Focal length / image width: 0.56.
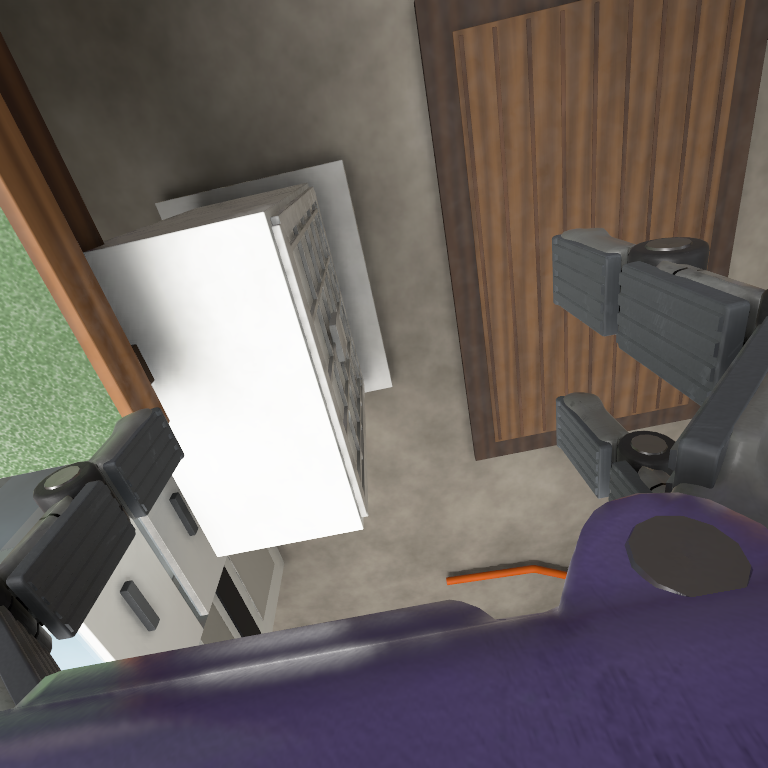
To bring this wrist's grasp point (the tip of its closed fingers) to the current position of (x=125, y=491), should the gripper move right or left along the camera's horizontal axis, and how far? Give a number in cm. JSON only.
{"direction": "left", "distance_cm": 6.4}

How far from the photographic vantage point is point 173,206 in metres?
1.064

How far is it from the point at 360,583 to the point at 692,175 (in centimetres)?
173.1

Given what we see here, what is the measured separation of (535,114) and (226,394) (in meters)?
0.943

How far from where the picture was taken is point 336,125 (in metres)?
1.048

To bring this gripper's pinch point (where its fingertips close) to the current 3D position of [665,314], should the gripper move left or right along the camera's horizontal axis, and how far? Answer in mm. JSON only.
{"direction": "right", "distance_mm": 61}

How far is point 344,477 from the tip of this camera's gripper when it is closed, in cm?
63.0

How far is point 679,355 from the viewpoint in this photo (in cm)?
8.1

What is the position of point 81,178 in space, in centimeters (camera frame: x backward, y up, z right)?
(-107.0, 49.6, -73.0)

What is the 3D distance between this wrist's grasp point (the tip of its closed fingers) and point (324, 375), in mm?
534

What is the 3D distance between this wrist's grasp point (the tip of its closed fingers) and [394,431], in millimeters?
1324

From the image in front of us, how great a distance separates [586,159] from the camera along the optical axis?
42.51 inches

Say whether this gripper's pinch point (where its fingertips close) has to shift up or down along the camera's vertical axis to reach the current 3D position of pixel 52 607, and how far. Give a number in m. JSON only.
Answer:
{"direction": "down", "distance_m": 0.044}

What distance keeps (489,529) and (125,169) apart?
1610mm

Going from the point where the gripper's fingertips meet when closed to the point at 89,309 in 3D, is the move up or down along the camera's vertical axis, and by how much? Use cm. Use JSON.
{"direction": "up", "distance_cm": 8.3}

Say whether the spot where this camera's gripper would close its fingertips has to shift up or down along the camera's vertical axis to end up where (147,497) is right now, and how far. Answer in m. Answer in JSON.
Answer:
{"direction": "down", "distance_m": 0.030}

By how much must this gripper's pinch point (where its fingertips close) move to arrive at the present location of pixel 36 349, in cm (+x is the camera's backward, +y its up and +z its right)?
(-32.7, 3.9, -36.3)

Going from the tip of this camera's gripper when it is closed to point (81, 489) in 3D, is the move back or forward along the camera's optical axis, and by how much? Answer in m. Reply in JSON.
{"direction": "back", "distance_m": 0.034}

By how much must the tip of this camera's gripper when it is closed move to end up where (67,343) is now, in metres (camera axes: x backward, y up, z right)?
(-0.326, 0.046, -0.329)

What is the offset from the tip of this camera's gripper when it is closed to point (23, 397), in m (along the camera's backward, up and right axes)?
(-0.353, -0.013, -0.398)
